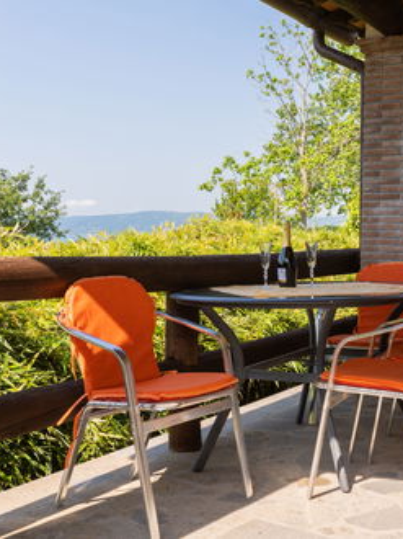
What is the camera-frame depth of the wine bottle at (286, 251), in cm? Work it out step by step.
Edge pixels: (285, 222), (288, 287)
Real size across the line of sight ≈ 33.3 cm
Apparent size = sqrt((288 - 285)^2 + (287 - 222)^2) = 65 px
Focal length ≈ 740 px
Distance = focal length * real size / apparent size = 740 * 33.3 / 65 = 379.1 cm
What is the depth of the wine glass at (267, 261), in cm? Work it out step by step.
Edge pixels: (267, 242), (264, 285)
Real size across the line of sight ≈ 22.6 cm
Apparent size = sqrt((267 - 264)^2 + (285 - 242)^2) = 43 px
Distance = focal length * real size / apparent size = 740 * 22.6 / 43 = 388.9 cm
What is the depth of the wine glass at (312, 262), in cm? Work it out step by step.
Edge pixels: (312, 243), (312, 283)
Real size across the line of sight ≈ 22.0 cm
Apparent size = 283 - 243 = 40 px
Distance = focal length * real size / apparent size = 740 * 22.0 / 40 = 407.0 cm
